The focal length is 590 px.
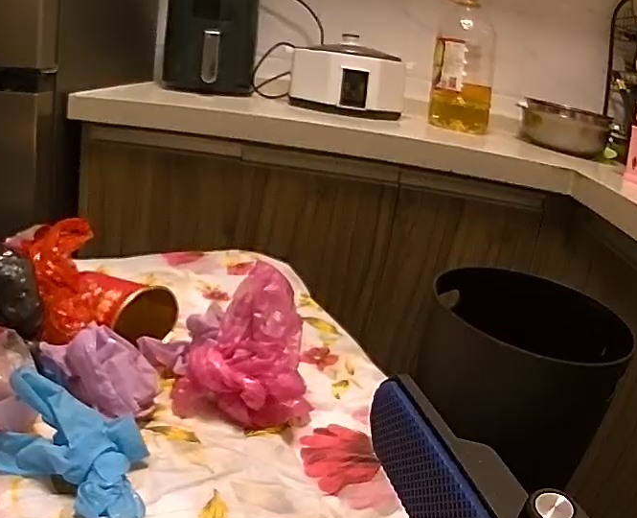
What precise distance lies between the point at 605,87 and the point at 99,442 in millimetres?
1679

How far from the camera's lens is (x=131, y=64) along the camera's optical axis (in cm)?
132.3

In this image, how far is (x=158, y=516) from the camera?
1.043ft

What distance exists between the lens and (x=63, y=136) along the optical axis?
3.328 feet

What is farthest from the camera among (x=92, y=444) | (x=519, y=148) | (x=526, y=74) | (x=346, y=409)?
(x=526, y=74)

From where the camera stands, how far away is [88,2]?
101.7cm

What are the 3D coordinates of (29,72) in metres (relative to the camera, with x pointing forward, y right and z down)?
(0.881, -0.486, -0.326)

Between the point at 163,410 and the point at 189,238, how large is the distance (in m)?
0.732

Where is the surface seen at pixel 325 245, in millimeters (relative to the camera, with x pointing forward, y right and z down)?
(1106, 13, -26)

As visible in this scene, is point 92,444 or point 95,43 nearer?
point 92,444

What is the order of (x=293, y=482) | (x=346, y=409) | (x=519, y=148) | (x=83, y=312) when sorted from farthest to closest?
(x=519, y=148) > (x=346, y=409) > (x=83, y=312) > (x=293, y=482)

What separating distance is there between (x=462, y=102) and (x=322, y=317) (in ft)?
2.876

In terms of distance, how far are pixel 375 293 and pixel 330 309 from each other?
3.70 inches

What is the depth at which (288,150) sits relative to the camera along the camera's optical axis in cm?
105.2

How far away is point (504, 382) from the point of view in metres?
0.475

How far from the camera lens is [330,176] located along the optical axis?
1065mm

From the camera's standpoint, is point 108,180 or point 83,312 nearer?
point 83,312

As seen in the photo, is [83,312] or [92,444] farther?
[83,312]

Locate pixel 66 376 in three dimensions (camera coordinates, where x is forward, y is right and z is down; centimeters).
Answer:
(37.2, -17.1, 8.4)

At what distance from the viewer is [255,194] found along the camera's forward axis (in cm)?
107.7

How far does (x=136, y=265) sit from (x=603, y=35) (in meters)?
1.491

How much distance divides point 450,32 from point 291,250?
669 mm

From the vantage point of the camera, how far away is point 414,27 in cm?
149.2
